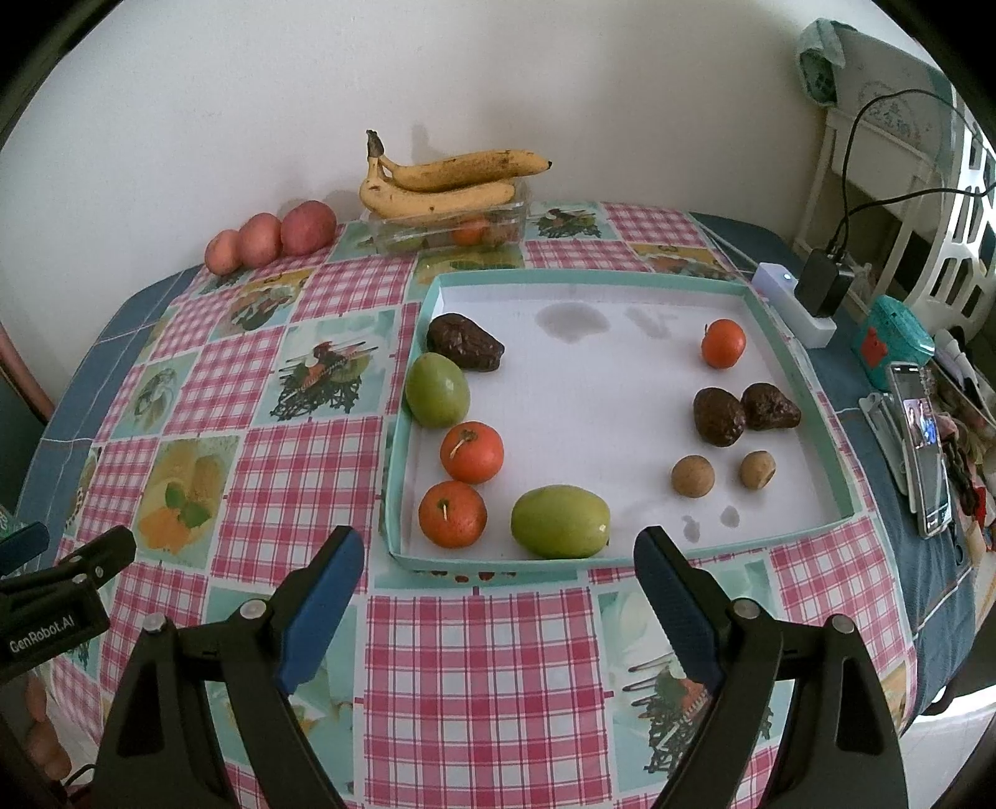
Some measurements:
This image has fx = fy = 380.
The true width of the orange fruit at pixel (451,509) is 3.5 centimeters.
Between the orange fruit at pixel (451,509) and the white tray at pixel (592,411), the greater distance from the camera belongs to the white tray.
